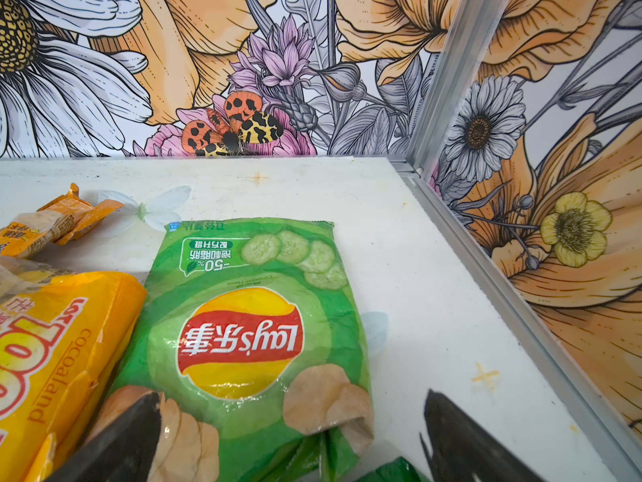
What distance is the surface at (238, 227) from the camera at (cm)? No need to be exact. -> 25 cm
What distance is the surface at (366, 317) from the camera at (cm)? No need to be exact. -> 23 cm
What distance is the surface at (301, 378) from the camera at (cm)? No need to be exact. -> 15 cm
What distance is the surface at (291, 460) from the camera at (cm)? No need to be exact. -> 13 cm
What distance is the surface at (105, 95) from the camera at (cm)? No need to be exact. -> 34 cm
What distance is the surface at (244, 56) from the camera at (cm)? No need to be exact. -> 35 cm
